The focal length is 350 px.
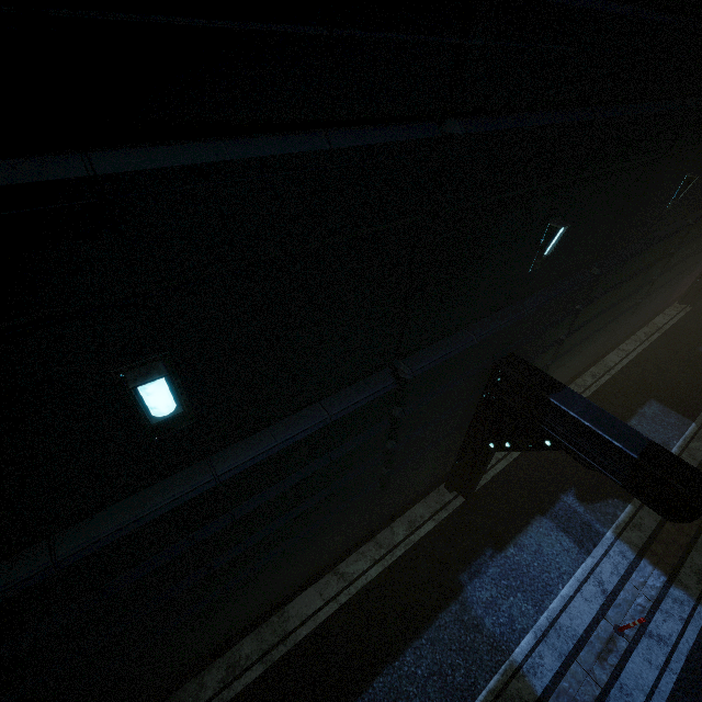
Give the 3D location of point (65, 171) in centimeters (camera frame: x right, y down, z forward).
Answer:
(-147, -92, 180)

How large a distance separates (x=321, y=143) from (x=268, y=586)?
785 cm

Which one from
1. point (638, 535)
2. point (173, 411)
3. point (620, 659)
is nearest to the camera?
point (173, 411)

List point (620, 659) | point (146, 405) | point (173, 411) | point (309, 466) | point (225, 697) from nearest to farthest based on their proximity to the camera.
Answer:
1. point (146, 405)
2. point (173, 411)
3. point (309, 466)
4. point (225, 697)
5. point (620, 659)

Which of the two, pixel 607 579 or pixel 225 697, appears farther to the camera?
pixel 607 579

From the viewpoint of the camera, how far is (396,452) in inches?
260

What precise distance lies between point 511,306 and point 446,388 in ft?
6.80

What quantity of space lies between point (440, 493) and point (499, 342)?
547cm

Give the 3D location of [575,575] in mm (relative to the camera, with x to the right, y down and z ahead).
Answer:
(5502, 5502, 8609)

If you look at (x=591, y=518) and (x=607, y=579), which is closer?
(x=607, y=579)

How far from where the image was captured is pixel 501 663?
7.32 metres

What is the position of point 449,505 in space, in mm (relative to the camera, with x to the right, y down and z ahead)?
(2751, 4319, 9836)

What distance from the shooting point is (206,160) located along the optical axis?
2137 mm

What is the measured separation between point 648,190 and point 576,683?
1033 cm

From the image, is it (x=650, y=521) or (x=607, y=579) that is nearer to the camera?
(x=607, y=579)

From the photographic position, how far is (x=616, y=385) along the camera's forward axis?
1370 cm

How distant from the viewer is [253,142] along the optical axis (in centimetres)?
229

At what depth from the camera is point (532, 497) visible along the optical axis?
1009cm

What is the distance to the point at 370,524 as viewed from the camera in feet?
29.4

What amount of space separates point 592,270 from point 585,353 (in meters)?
5.95

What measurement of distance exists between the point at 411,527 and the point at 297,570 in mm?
3282

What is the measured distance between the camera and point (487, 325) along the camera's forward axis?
627 centimetres

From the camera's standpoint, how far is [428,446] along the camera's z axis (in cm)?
765
